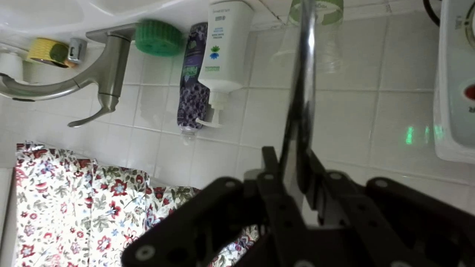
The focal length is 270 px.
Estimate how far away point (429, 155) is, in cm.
35.5
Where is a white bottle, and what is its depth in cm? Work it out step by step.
Position in the image: (230, 14)
Opposite edges: (203, 60), (243, 66)
Span in the image = sqrt((243 - 203)**2 + (66 - 60)**2) = 40 px
Physical span ~ 6.6 cm
Distance from the camera = focal length * physical span / span in the image = 270 * 6.6 / 40 = 44.5 cm
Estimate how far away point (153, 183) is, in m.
0.633
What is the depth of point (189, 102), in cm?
52.9
